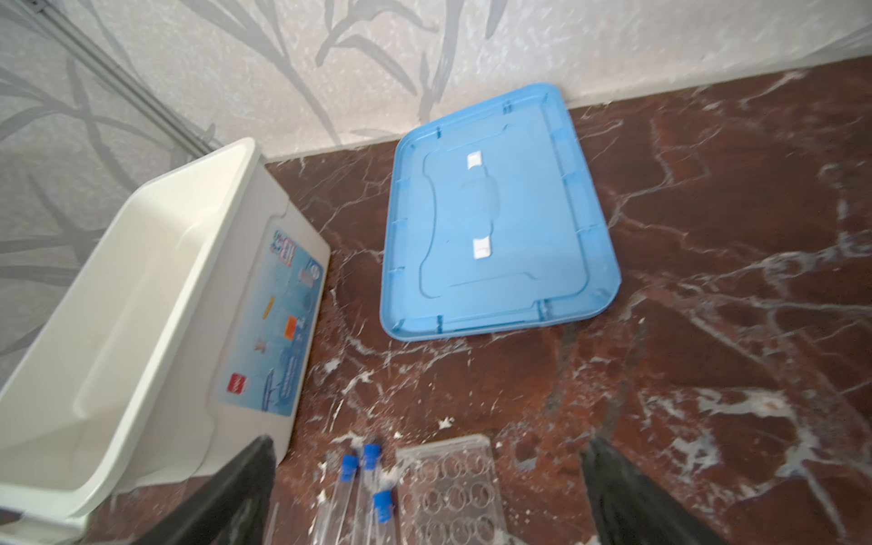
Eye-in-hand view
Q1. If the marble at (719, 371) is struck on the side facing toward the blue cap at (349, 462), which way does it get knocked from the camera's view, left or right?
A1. Right

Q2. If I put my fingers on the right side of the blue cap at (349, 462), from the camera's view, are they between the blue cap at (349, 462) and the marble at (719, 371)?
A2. Yes

